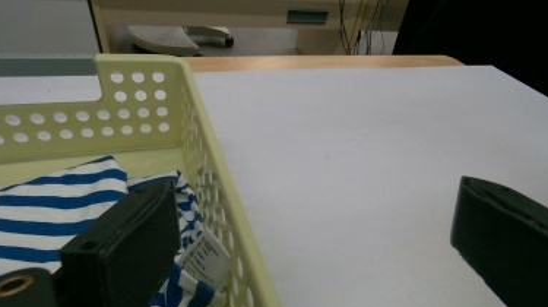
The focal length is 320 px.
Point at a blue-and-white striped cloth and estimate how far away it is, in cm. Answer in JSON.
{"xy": [29, 215], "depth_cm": 19.0}
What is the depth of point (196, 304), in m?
0.162
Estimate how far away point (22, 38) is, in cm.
112.2
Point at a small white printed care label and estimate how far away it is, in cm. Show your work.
Location: (206, 256)
Opposite edges: (191, 246), (227, 274)
Size in pixels = sqrt((227 - 191)**2 + (274 - 246)**2) = 46 px
Physical size ~ 2.4 cm
Depth = focal length * physical size / size in pixels = 320 * 2.4 / 46 = 16.7 cm
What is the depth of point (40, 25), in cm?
111.8
